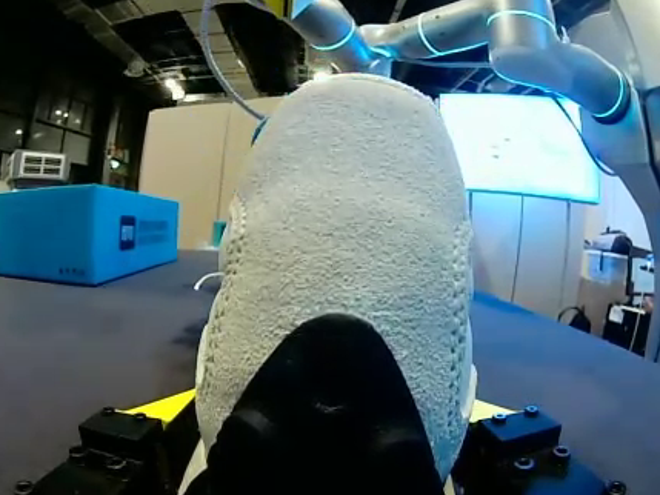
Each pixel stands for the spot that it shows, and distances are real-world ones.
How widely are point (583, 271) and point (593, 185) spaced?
1.348 metres

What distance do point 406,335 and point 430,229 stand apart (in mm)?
24

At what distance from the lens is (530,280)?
2.265 metres

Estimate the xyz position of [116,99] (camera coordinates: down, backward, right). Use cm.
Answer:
(-294.4, -477.6, -404.0)

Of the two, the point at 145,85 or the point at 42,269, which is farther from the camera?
the point at 145,85

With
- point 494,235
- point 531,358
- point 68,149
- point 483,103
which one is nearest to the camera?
point 531,358

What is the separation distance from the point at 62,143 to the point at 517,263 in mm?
6532

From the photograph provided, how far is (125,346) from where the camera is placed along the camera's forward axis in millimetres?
197

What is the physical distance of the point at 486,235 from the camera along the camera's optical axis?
233.8 cm

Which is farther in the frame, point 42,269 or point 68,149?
point 68,149

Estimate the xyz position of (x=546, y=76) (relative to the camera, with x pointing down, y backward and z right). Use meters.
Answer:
(-0.280, -0.380, 0.344)

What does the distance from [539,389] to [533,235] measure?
8.369 feet

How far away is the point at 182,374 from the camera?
174 millimetres

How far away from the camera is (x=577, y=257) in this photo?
2.334m

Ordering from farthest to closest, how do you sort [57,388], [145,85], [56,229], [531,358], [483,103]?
[145,85] → [483,103] → [56,229] → [531,358] → [57,388]

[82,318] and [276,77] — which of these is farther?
[276,77]

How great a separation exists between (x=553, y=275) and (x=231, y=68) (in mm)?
5681

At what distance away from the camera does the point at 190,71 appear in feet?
16.737

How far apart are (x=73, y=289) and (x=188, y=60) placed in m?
6.205

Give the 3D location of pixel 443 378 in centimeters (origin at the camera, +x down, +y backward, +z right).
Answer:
(2.7, -6.2, 2.4)

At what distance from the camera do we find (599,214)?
2230 mm

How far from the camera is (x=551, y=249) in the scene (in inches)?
85.85

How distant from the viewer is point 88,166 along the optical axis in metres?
4.601
